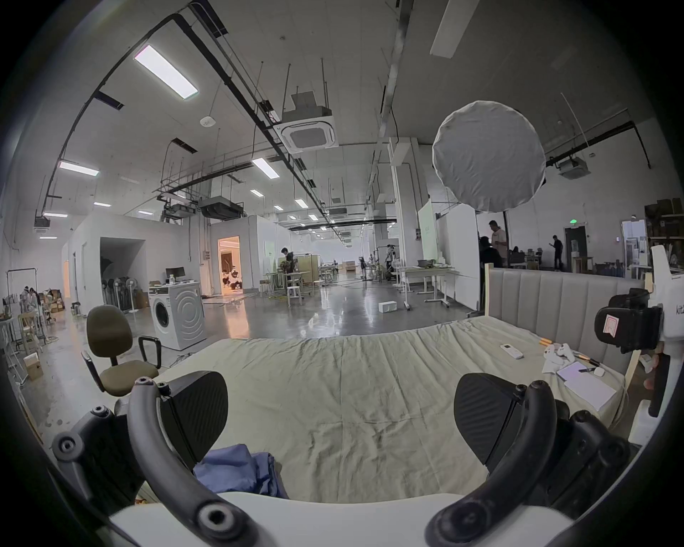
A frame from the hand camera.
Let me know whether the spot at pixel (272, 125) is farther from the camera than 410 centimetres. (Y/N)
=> N.
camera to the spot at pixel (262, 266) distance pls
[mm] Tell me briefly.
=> From where the picture was taken, the spot at pixel (262, 266) is about 7177 millimetres away.
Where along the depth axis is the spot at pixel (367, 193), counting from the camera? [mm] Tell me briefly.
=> The z-distance from the camera to the spot at pixel (367, 193) is 8033 millimetres.
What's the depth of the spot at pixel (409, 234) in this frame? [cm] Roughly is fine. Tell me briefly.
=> The camera sees the spot at pixel (409, 234) at a depth of 600 centimetres.
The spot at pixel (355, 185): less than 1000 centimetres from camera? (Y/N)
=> Y.
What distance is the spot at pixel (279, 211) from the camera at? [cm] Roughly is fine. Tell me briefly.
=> The spot at pixel (279, 211) is at a depth of 812 centimetres.
